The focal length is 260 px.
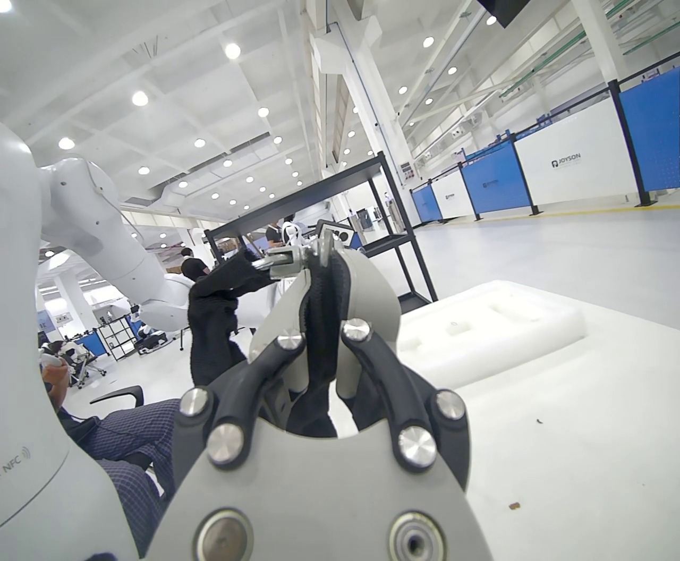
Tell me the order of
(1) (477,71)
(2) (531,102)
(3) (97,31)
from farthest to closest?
1. (1) (477,71)
2. (2) (531,102)
3. (3) (97,31)

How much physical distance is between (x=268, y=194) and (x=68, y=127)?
4.553 meters

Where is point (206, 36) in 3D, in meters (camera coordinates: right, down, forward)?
(-1.879, -3.796, 3.841)

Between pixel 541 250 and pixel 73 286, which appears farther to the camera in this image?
pixel 73 286

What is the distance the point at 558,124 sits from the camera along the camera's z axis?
2664 mm

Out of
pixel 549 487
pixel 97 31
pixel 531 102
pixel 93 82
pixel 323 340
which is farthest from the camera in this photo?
pixel 531 102

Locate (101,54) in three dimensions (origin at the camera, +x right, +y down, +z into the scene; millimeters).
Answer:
(-3116, -3073, 3247)

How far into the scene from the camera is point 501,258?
8.202 ft

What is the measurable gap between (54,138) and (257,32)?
164.33 inches

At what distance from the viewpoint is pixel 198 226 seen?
7330 mm

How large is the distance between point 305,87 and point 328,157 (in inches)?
74.81

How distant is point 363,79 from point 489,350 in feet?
19.384

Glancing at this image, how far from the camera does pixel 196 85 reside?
474.1 cm

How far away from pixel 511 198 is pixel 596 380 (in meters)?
4.595

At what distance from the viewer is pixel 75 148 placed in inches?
188.28

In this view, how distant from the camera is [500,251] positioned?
270.9 cm

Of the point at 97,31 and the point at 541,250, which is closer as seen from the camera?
the point at 541,250

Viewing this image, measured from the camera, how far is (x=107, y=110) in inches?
172.49

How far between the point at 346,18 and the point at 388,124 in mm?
2060

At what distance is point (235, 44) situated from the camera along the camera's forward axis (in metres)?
4.221

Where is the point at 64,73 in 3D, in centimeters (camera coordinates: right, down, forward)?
(-367.3, -284.4, 323.0)

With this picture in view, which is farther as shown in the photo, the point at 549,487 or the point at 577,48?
the point at 577,48

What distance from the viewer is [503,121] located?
5.639m
